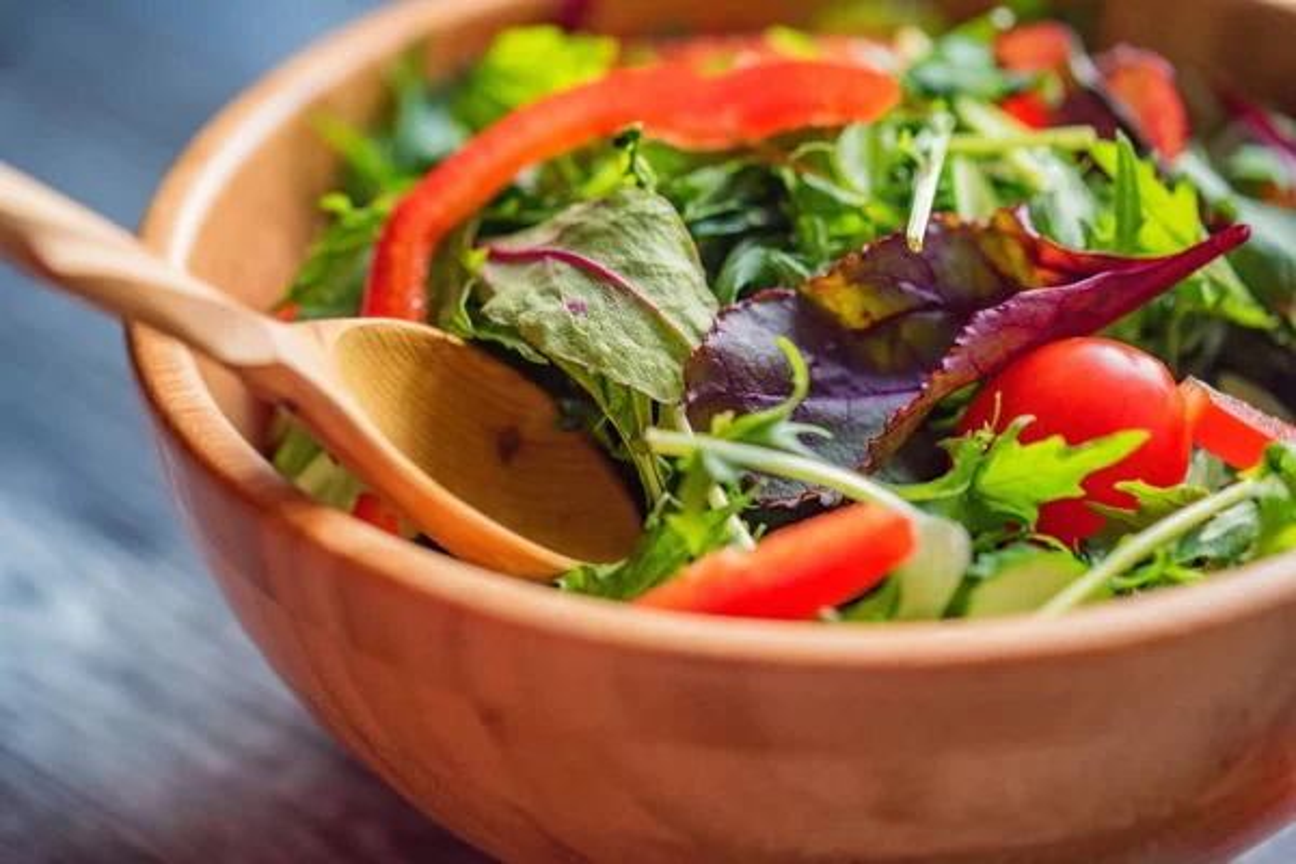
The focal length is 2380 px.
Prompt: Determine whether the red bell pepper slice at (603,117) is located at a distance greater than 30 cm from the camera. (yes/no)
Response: Yes.

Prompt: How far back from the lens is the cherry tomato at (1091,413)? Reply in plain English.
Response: Roughly 35.1 cm.

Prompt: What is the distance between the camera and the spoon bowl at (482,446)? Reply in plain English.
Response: Depth: 37.6 cm.

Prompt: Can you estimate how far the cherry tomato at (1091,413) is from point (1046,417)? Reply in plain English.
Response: Around 0.7 cm, point to point.

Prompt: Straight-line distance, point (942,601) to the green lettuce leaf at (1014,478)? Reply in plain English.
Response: Around 2.6 cm, point to point.

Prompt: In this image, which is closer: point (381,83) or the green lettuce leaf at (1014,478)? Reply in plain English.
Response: The green lettuce leaf at (1014,478) is closer to the camera.

